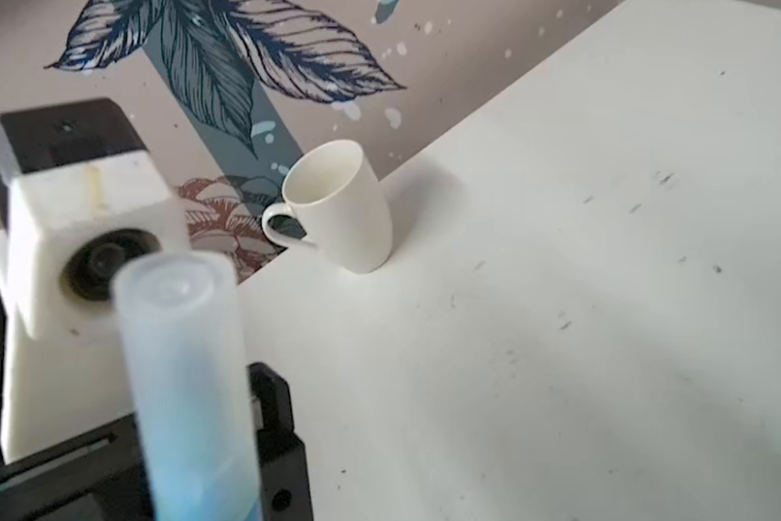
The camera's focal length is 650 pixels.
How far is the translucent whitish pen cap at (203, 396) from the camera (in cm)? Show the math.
Real span ≈ 1.4 cm
Opposite edges: (135, 408), (247, 389)
Span in the image = √((247 − 135)² + (408 − 389)²) = 114 px
Distance = focal length × real span / span in the image = 650 × 1.4 / 114 = 8.0 cm
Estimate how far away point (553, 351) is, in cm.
47.6
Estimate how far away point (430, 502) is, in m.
0.44
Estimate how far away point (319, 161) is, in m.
0.62
